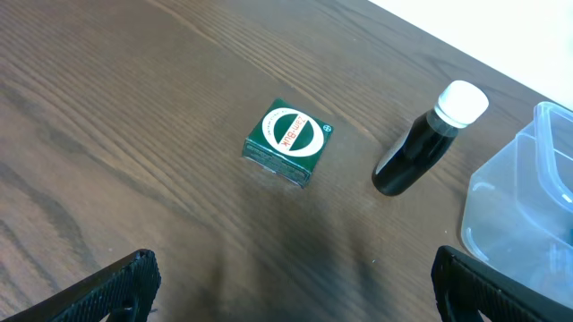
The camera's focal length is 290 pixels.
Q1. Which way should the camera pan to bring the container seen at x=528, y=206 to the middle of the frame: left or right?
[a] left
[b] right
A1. [b]

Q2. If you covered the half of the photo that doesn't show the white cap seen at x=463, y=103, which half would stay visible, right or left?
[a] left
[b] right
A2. [b]

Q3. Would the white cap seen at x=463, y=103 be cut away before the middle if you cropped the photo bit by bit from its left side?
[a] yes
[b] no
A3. [b]

